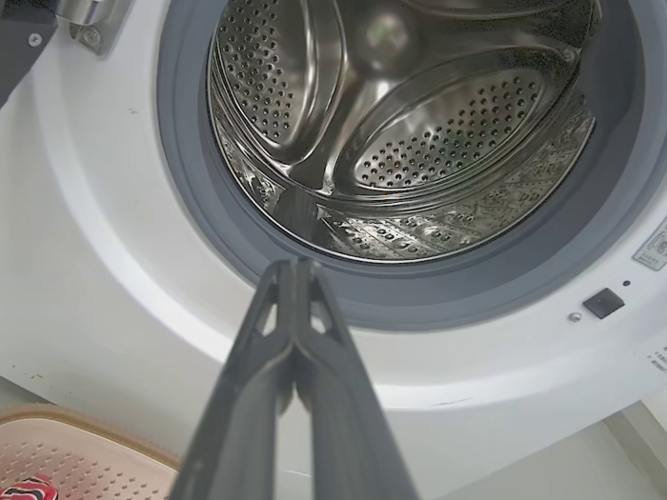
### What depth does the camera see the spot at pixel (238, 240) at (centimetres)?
38.3 centimetres

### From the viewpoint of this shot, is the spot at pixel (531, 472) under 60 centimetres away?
nope

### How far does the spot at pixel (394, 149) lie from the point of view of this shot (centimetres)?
74.0 centimetres

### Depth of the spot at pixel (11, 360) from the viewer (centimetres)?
47.0 centimetres

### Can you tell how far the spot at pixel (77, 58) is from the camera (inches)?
12.1 inches

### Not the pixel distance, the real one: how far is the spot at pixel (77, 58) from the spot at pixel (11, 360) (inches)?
13.3 inches

